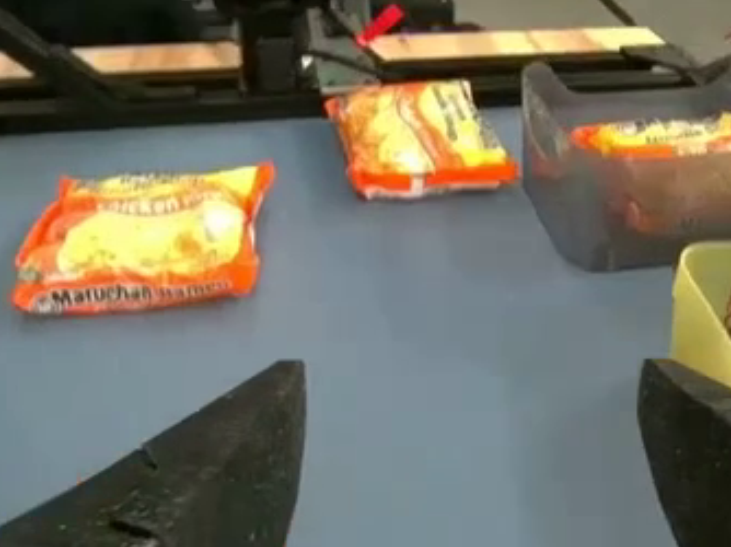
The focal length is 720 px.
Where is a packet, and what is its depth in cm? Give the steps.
Location: (143, 239)
Edge pixels: (19, 251), (252, 233)
Apparent span = sqrt((252 - 19)^2 + (251 - 233)^2) = 234 px
Real span ≈ 12.5 cm
Distance = focal length * real span / apparent span = 720 * 12.5 / 234 = 38.5 cm
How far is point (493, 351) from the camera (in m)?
0.38
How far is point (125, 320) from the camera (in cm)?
38.6
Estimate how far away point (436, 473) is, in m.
0.32
